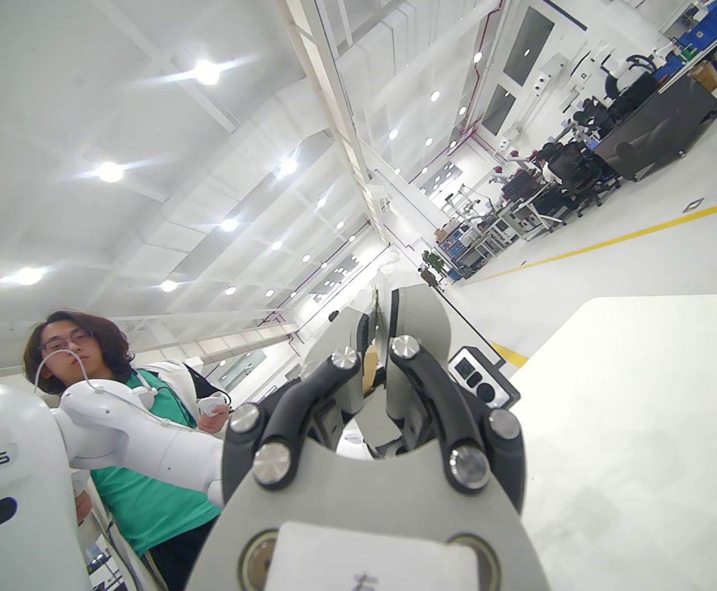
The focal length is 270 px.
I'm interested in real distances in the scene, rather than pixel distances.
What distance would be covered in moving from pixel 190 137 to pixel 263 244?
2.548 meters

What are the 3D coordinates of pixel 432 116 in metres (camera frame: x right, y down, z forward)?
(1.628, -3.818, 6.016)

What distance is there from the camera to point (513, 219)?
18.632 feet

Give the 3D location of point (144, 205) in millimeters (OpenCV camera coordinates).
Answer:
(-2615, -929, 3042)

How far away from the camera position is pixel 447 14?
3521 mm

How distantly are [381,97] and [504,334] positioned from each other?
12.495 feet

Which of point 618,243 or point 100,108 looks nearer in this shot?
point 100,108

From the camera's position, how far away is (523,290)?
11.326ft

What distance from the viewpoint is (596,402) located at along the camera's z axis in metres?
0.345

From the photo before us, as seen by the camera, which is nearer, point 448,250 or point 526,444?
point 526,444

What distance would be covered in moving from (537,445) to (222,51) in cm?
349.7

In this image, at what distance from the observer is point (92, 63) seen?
173.2 cm

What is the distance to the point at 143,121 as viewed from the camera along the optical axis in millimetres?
2340

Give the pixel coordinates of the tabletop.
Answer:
(616,402)

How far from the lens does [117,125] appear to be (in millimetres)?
2201

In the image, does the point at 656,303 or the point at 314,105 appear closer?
the point at 656,303

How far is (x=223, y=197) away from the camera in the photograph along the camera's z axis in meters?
3.535

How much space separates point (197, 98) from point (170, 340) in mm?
4567
